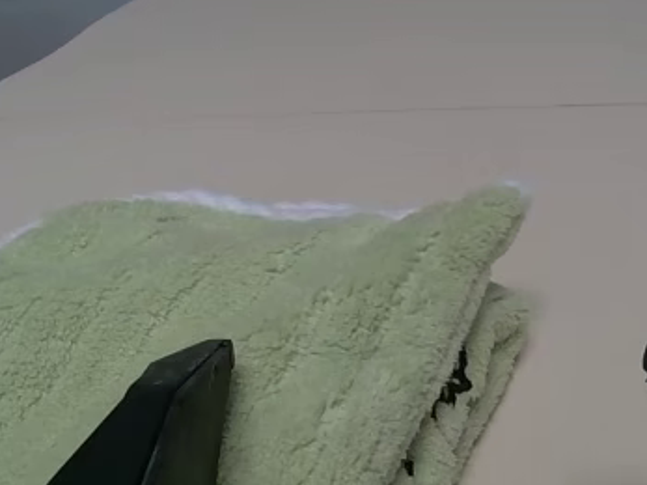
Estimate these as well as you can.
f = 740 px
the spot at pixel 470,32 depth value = 20.2 inches.
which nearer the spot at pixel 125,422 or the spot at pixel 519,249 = The spot at pixel 125,422.
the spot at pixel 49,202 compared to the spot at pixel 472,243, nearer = The spot at pixel 472,243.
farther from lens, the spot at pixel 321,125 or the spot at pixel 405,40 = The spot at pixel 405,40.
